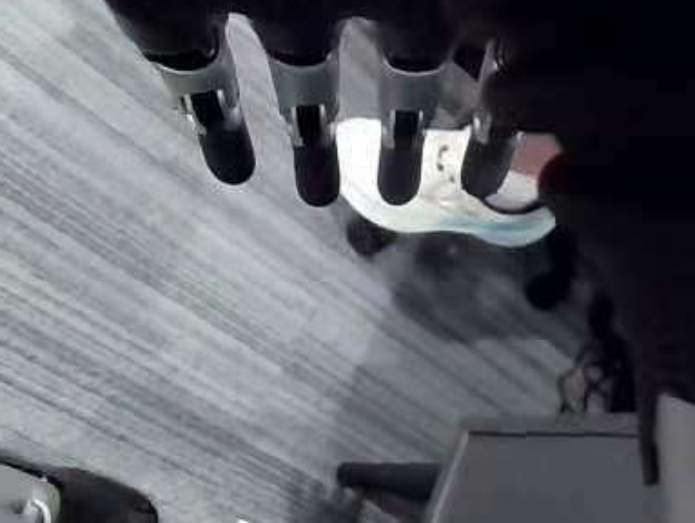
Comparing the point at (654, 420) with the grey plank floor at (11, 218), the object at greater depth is the grey plank floor at (11, 218).
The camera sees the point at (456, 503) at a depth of 40.5 centimetres.
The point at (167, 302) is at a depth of 62.1 centimetres.
